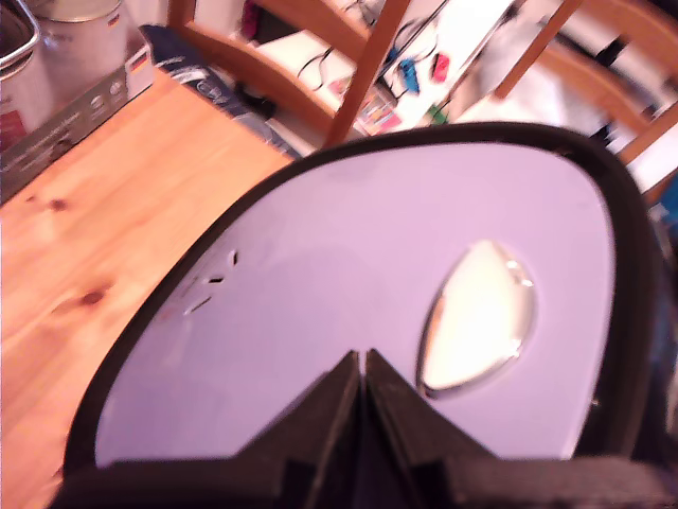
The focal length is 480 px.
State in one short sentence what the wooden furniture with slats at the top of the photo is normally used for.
It is a chair, normally used for sitting on.
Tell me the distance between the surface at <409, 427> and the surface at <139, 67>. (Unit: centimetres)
Just about 55.5 centimetres.
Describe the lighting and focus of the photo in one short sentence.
The photo is brightly lit with washed-out highlights and looks soft and slightly blurry.
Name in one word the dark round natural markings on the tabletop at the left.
Knots
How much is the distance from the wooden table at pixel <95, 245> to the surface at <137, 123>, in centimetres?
About 16.0 centimetres apart.
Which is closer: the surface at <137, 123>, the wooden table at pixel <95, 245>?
Closer: the wooden table at pixel <95, 245>
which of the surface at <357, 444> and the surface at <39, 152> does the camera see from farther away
The surface at <39, 152>.
